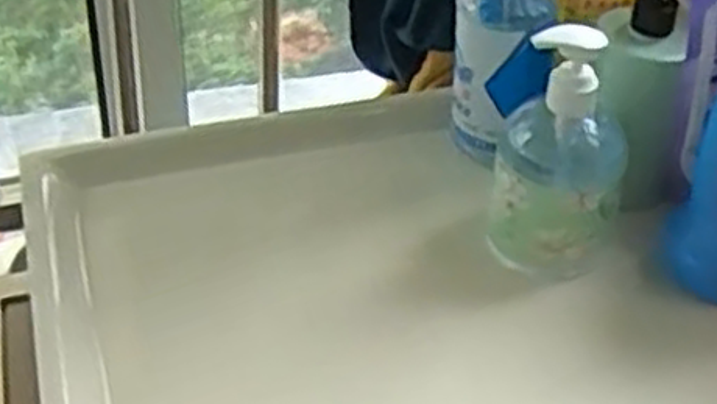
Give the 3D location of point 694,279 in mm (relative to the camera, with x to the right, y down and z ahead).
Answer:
(223, 53, 703)

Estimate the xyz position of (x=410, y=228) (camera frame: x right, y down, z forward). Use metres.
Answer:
(0.037, 0.018, 0.761)

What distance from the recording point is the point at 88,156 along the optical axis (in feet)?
2.695

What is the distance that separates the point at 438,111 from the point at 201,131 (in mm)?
185

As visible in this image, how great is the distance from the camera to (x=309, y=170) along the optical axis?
84.6 cm

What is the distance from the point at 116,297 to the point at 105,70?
1.506 ft

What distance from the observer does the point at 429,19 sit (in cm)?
90.3

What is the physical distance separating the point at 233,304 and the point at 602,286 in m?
0.266

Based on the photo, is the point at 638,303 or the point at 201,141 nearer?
the point at 638,303

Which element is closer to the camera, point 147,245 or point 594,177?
point 594,177

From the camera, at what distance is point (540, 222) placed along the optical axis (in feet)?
2.317

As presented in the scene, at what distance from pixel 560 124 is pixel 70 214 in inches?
13.99

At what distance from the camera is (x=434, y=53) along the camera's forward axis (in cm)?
93.2

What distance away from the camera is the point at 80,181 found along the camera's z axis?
0.822 m

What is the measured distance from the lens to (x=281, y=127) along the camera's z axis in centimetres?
85.4

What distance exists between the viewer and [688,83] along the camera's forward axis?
0.717 m

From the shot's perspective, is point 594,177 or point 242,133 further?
point 242,133

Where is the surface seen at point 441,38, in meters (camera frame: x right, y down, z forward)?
(0.070, -0.137, 0.904)

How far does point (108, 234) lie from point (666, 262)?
395mm

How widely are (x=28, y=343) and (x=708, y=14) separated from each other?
0.541 meters

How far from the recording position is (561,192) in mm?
689
